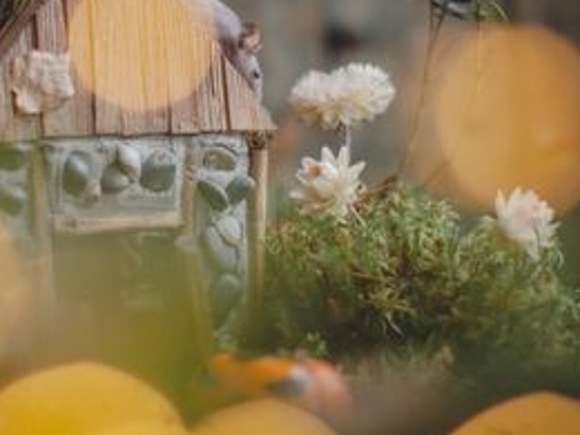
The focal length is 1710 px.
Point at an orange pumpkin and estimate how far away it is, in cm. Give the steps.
Position in the image: (279, 382)
Edge pixels: (210, 373), (349, 391)
Span in the image = √((349 - 210)² + (391 - 373)²) = 140 px
Actual span ≈ 5.4 cm
Depth = focal length × actual span / span in the image = 1710 × 5.4 / 140 = 66.0 cm
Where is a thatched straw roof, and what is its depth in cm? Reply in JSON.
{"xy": [92, 45], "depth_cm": 72.6}
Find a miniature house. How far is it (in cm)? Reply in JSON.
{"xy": [97, 134], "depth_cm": 72.0}
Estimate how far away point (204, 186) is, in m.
0.736
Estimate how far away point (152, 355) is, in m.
0.724
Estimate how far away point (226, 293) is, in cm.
74.2
